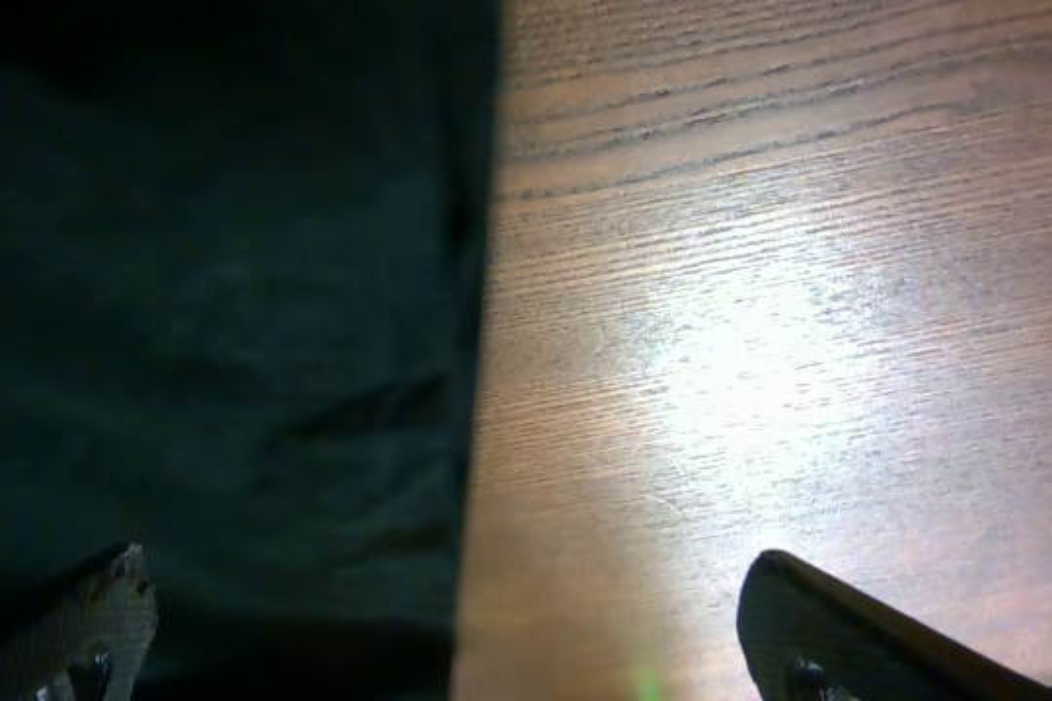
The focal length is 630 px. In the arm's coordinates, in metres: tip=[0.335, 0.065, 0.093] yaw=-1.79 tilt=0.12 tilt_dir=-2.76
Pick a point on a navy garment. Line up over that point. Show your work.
Navy garment: pixel (160, 187)
Where the gripper would land: (425, 291)
Offset right in the picture ≈ -0.070 m
Offset up in the picture ≈ 0.032 m
Picture right, in the arm's axes = (cos(yaw), sin(yaw)) = (cos(-1.79), sin(-1.79)) = (-0.217, -0.976)
Picture up, in the arm's axes = (-sin(yaw), cos(yaw)) = (0.976, -0.217)
Move = offset right × picture right + offset up × picture up = -0.070 × (-0.217, -0.976) + 0.032 × (0.976, -0.217) = (0.046, 0.061) m
Target = tip + move = (0.335, 0.065) + (0.046, 0.061) = (0.381, 0.126) m
Distance to move = √(0.046² + 0.061²) = 0.076 m
Already lined up (within 0.02 m)? 0.076 ≥ 0.02, so no
